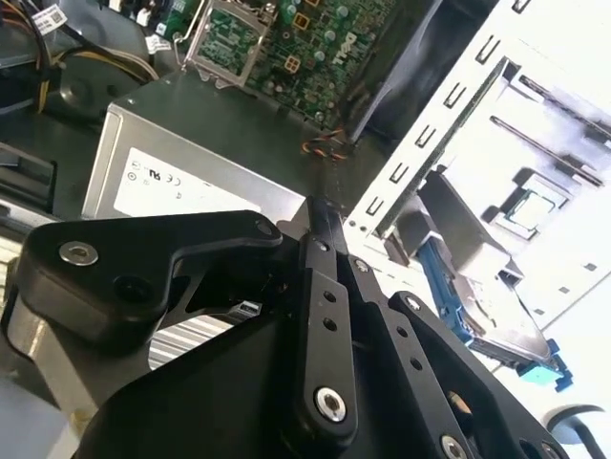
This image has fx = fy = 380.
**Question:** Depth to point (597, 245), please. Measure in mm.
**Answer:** 422

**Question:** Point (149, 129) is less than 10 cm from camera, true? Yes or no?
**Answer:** No.

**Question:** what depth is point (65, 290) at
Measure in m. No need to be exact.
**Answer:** 0.06

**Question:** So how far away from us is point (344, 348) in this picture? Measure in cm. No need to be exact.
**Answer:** 8

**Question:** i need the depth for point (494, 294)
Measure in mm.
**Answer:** 346

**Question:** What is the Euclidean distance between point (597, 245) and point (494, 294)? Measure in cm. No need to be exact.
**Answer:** 18

